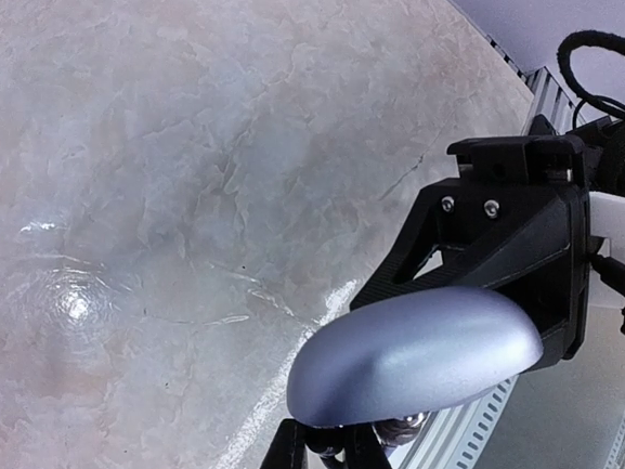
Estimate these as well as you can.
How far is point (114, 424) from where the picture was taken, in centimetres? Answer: 21 cm.
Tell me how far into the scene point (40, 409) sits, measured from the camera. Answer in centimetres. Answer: 19 cm.
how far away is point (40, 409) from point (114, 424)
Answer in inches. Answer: 2 in.
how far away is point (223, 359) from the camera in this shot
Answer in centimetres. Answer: 25 cm.
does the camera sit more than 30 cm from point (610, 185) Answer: No.
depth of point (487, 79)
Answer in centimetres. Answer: 41 cm.
